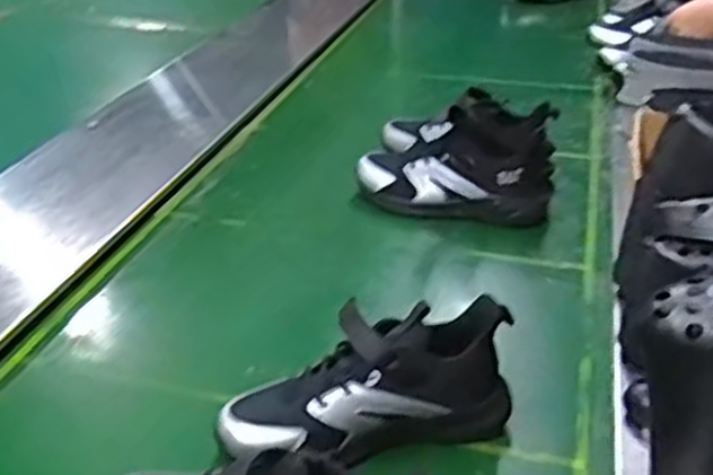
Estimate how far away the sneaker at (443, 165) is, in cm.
105.5
